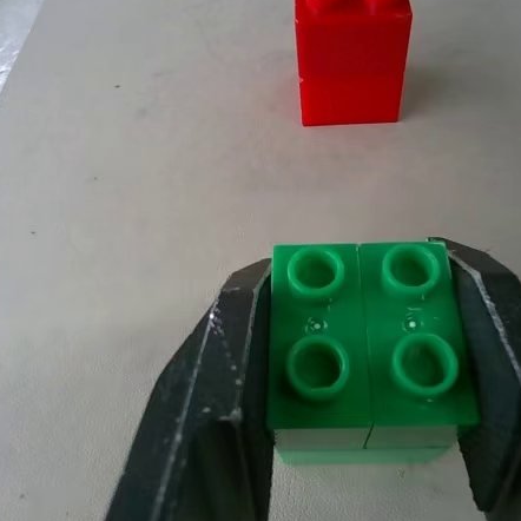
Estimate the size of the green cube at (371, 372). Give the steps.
Actual span ≈ 3.7 cm
Edges: (369, 244), (374, 462)
Span in pixels = √((374 - 369)² + (462 - 244)²) = 218 px
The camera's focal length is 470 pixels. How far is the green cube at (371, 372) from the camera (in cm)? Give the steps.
Distance from the camera = focal length × actual span / span in pixels = 470 × 3.7 / 218 = 8.0 cm
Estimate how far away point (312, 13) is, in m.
0.12
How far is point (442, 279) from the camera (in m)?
0.08
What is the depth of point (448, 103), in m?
0.14
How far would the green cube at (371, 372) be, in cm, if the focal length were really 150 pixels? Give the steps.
Distance from the camera = focal length × actual span / span in pixels = 150 × 3.7 / 218 = 2.5 cm
